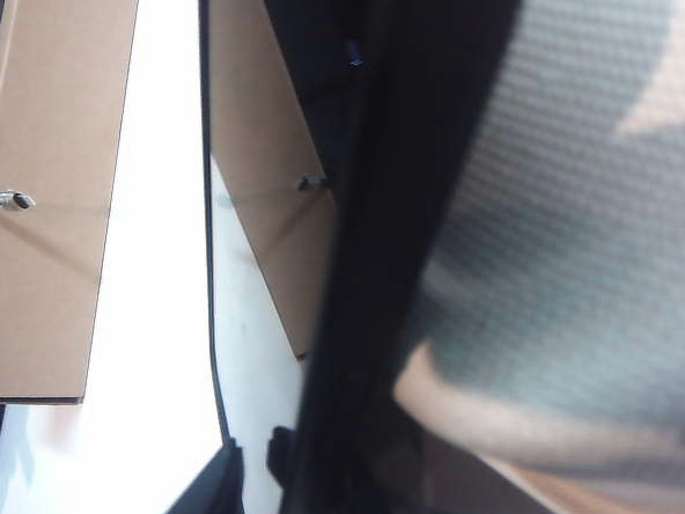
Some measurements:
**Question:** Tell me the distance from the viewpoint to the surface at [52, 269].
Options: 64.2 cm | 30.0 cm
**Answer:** 30.0 cm

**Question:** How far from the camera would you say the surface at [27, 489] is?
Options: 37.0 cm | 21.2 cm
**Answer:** 37.0 cm

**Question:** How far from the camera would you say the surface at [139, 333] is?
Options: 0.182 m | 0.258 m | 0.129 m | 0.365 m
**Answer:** 0.258 m

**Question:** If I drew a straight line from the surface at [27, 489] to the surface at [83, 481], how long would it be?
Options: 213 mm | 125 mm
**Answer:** 125 mm

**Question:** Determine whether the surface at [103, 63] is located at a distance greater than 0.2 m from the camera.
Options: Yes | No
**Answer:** Yes

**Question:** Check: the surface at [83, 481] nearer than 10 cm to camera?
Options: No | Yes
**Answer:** No

